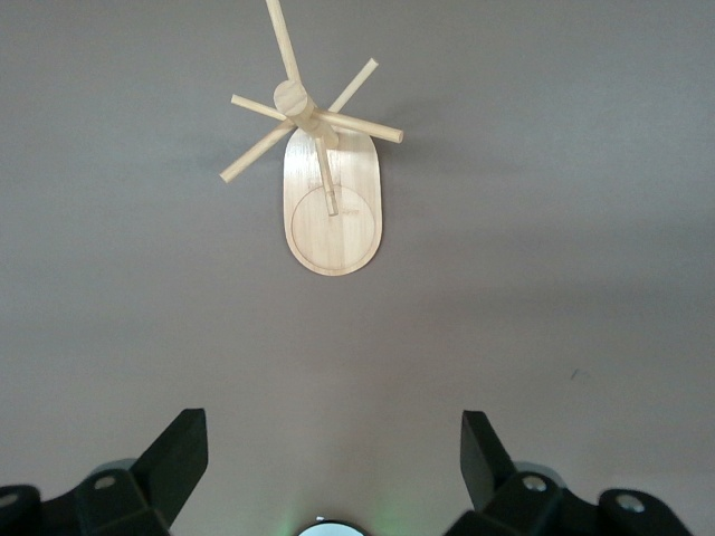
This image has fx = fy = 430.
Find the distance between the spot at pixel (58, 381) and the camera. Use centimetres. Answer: 67.6 cm
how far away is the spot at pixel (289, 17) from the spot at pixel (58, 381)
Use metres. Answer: 0.646 m
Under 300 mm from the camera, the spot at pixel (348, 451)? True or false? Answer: false
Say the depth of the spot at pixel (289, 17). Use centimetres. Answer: 57.0 cm
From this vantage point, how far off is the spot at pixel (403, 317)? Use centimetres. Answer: 64.2 cm
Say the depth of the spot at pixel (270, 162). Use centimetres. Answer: 60.5 cm
